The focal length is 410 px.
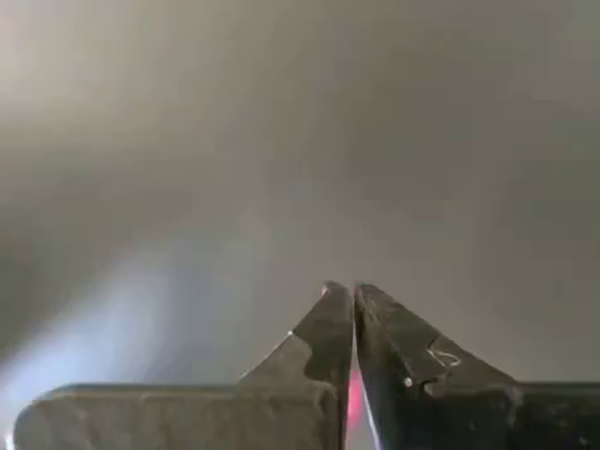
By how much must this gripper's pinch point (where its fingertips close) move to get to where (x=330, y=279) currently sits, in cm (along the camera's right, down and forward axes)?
(-0.2, 0.1, 5.2)

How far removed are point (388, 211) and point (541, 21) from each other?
7.6cm

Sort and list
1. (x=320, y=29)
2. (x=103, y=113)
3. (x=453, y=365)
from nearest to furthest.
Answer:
(x=453, y=365), (x=320, y=29), (x=103, y=113)

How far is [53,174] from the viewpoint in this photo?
0.161 metres

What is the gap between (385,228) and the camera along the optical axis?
0.150 meters

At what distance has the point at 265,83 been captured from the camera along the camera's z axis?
13.8 cm

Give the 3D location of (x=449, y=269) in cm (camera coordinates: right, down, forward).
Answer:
(5.7, 1.7, 15.3)

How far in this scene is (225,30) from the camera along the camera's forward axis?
133mm

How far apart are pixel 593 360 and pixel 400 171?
0.114 m

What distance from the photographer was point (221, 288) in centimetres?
16.9

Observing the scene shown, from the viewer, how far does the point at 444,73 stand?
0.129m

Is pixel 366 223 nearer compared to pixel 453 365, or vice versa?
pixel 453 365

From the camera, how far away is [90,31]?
0.139 m

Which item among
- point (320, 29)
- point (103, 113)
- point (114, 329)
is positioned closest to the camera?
point (320, 29)

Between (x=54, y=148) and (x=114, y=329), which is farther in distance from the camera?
(x=114, y=329)

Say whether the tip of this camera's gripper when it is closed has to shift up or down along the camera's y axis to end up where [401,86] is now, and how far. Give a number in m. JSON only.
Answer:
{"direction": "up", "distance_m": 0.066}

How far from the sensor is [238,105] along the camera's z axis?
142 mm

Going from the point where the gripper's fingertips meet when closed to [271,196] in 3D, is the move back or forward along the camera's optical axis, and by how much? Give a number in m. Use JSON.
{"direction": "forward", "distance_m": 0.043}

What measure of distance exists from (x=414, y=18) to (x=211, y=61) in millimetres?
67

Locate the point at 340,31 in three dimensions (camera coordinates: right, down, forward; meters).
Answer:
(0.013, -0.061, 0.129)

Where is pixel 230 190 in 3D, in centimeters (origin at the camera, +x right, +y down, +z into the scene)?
(-2.6, -1.3, 15.3)

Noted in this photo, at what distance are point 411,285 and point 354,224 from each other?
34 millimetres

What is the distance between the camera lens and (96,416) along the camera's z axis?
36 mm

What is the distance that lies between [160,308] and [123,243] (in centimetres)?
3.2

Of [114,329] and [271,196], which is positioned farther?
[114,329]

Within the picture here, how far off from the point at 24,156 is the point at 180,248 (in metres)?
0.069

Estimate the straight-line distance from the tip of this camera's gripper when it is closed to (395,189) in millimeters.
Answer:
53
